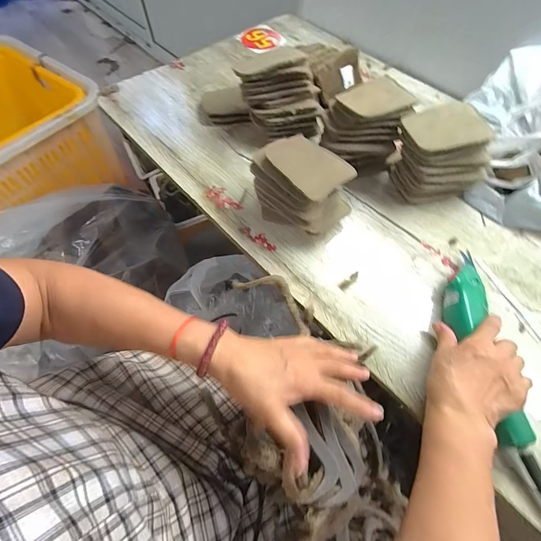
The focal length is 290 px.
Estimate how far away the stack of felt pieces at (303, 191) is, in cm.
43.2
